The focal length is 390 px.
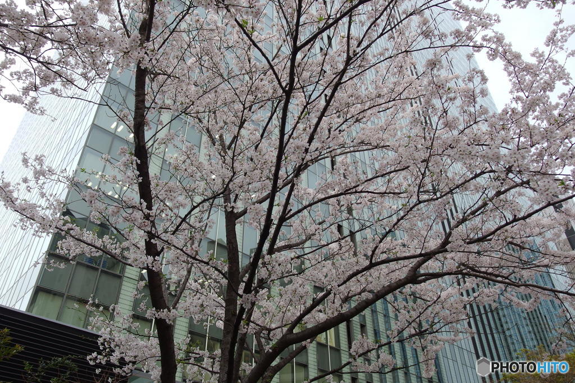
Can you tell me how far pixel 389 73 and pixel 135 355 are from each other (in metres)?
9.03

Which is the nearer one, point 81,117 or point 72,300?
point 72,300

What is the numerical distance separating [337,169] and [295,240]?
7.50 ft

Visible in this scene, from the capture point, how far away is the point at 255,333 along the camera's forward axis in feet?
28.5

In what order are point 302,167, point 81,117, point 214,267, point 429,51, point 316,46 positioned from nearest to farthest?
point 214,267 → point 302,167 → point 81,117 → point 316,46 → point 429,51

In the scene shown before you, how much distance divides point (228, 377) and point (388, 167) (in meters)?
5.17

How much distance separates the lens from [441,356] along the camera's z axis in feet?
79.2

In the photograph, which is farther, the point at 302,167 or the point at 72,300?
the point at 72,300

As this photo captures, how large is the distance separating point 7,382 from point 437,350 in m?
10.5

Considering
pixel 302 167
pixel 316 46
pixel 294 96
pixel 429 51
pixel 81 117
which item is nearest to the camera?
pixel 302 167

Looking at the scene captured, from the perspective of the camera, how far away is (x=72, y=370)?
30.2 feet

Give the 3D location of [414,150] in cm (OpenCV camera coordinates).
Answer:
(220, -71, 667)

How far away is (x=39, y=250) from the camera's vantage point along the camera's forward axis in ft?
41.3

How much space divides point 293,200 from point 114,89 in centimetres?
901

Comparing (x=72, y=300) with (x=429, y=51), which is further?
(x=429, y=51)

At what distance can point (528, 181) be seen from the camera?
5.76 meters

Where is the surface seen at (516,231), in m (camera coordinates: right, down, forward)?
(4.78, 0.84, 8.04)

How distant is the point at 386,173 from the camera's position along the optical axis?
25.0 feet

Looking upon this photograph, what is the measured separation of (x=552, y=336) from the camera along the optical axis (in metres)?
34.6

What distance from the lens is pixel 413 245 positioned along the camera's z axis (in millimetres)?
10258

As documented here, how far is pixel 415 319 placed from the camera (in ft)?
27.5

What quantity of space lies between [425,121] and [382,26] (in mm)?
5018

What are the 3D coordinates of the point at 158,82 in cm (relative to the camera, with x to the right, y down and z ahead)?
(-295, -250, 883)
